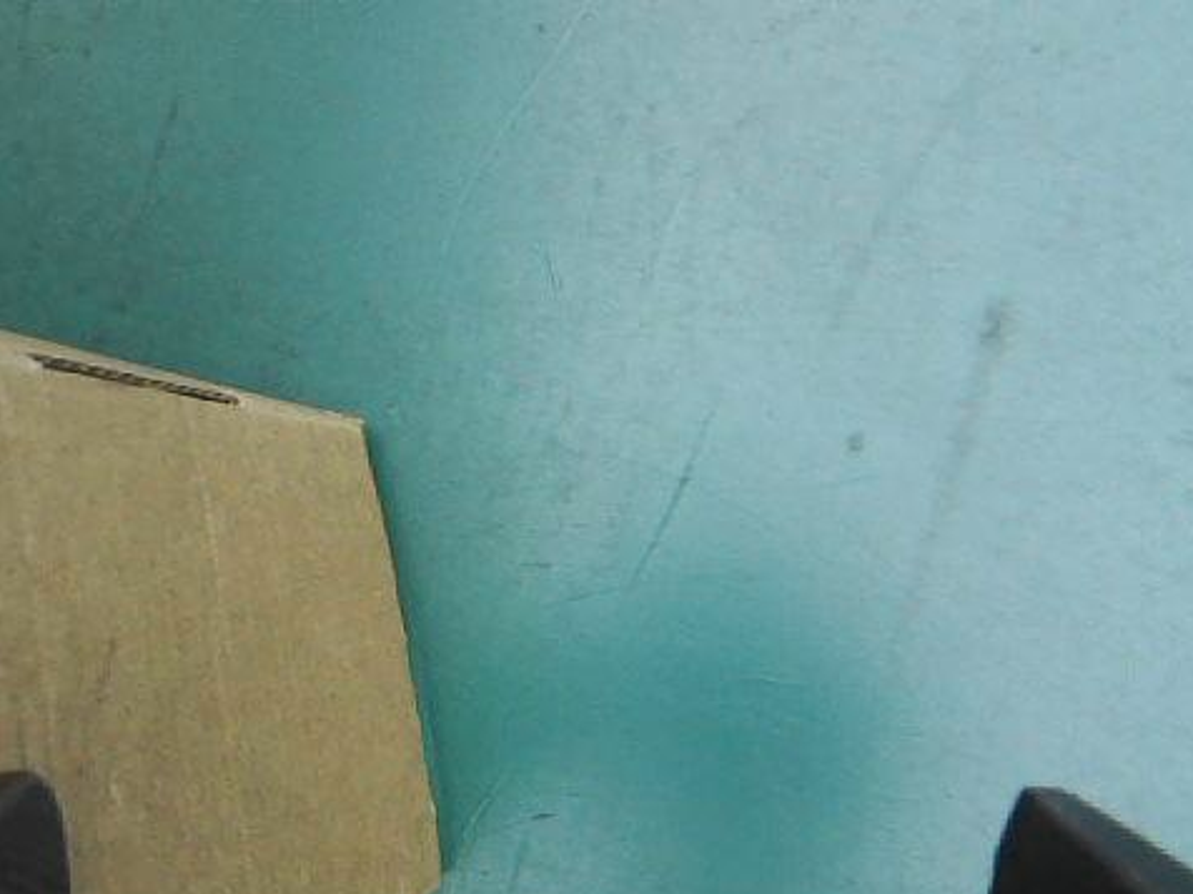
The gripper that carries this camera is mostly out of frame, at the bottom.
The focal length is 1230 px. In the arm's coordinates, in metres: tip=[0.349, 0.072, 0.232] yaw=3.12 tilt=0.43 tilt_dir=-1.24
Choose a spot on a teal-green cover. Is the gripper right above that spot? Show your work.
Teal-green cover: at (845, 376)
Going straight down, the gripper lands at: (627, 720)
Offset right in the picture ≈ 0.046 m
Offset up in the picture ≈ 0.076 m
Picture right, in the arm's axes = (cos(yaw), sin(yaw)) = (cos(3.12), sin(3.12)) = (-1.000, 0.022)
Picture up, in the arm's axes = (-sin(yaw), cos(yaw)) = (-0.022, -1.000)
Move = offset right * picture right + offset up * picture up = 0.046 * (-1.000, 0.022) + 0.076 * (-0.022, -1.000) = (-0.048, -0.075) m
New position = tip + move = (0.349, 0.072) + (-0.048, -0.075) = (0.301, -0.003) m
Length of the move = sqrt((-0.048)^2 + (-0.075)^2) = 0.089 m
Lined up (within 0.02 m)? 0.089 >= 0.02, so no
